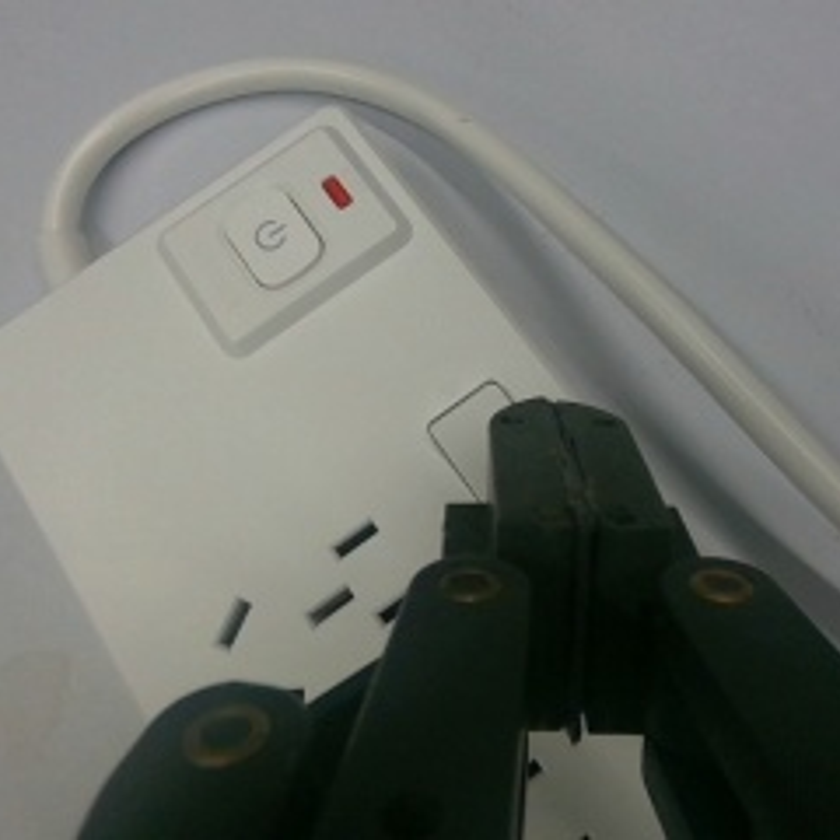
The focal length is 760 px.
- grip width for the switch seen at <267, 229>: 12 millimetres.
